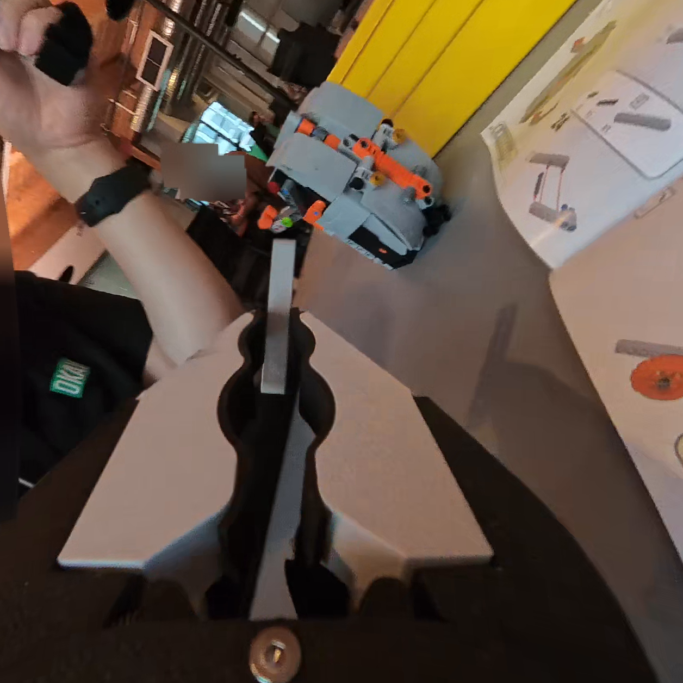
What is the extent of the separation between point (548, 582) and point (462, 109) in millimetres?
370

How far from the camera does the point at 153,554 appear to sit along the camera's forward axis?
0.061m

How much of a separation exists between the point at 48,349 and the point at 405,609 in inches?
15.53

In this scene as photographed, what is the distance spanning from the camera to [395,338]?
0.280 metres

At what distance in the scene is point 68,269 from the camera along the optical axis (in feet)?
14.569

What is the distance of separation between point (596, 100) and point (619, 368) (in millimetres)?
121

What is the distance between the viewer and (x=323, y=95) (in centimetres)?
27.5

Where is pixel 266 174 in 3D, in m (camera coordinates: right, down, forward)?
(-0.582, -1.225, 3.208)

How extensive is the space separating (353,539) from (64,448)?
0.343 meters

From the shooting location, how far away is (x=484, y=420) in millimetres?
181

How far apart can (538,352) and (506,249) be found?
7.3 cm

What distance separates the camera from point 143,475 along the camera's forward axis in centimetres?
7.3

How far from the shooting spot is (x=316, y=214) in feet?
0.958

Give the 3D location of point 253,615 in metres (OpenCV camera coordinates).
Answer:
(-0.053, 0.161, 0.248)

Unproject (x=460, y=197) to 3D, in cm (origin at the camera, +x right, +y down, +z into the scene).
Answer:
(7.6, -9.6, 30.8)

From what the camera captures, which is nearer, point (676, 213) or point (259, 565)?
point (676, 213)

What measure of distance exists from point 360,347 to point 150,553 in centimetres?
26.1

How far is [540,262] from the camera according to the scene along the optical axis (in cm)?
20.5

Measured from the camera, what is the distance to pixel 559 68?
278 millimetres
